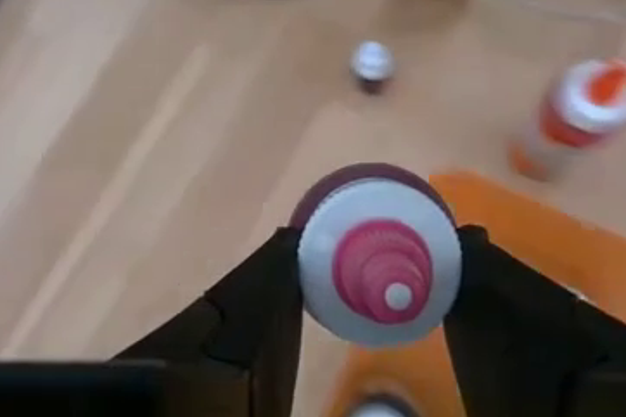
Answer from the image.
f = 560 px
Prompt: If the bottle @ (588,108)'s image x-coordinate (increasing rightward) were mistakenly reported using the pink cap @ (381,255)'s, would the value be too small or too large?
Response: too small

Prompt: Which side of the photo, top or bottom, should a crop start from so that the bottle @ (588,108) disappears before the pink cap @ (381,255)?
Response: top

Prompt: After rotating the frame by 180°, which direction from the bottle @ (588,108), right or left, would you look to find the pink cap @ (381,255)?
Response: right

